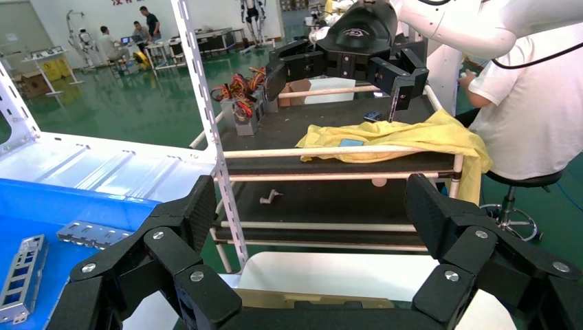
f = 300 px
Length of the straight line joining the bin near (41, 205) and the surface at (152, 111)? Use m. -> 4.67 m
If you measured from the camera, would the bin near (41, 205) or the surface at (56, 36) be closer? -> the bin near (41, 205)
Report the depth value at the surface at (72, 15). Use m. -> 5.99 m
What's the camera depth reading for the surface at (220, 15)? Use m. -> 6.38 m
